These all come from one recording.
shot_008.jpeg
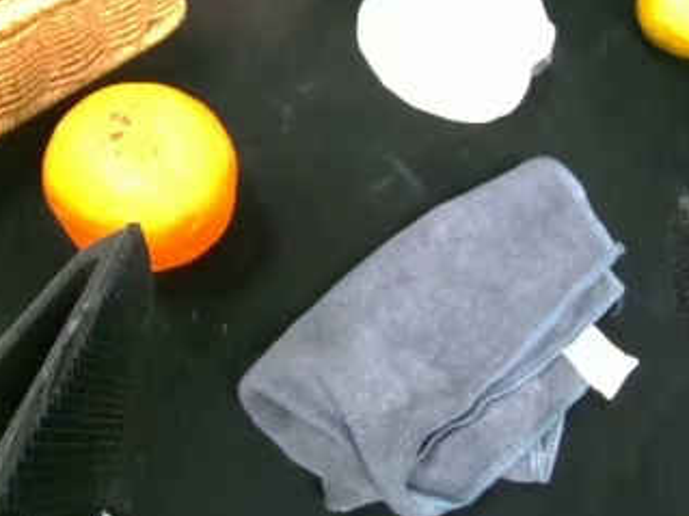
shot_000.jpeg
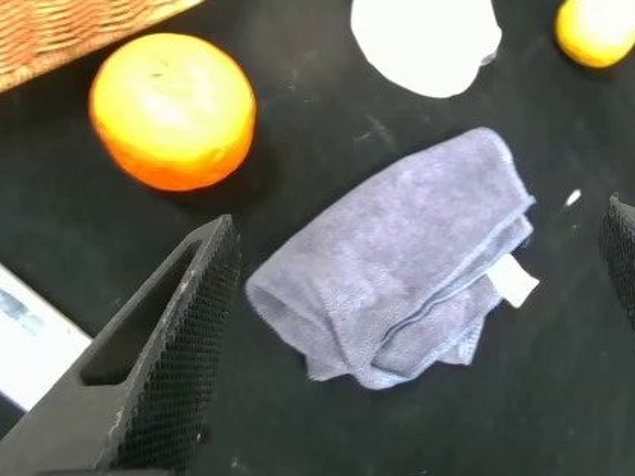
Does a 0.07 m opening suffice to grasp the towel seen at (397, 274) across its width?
no
